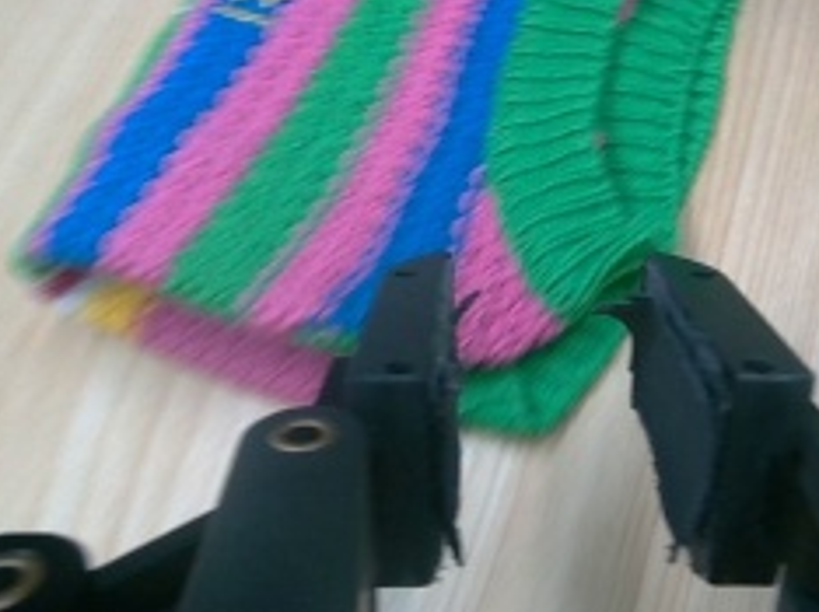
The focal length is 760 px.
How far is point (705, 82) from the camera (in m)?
0.168
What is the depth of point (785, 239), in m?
0.150
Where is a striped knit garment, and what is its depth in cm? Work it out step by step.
Location: (397, 138)
Edges: (128, 95), (692, 181)
Apparent span = sqrt((692 - 128)**2 + (181 - 95)**2) = 571 px
Physical span ~ 12.1 cm
Distance = focal length * physical span / apparent span = 760 * 12.1 / 571 = 16.1 cm
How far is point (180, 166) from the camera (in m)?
0.154
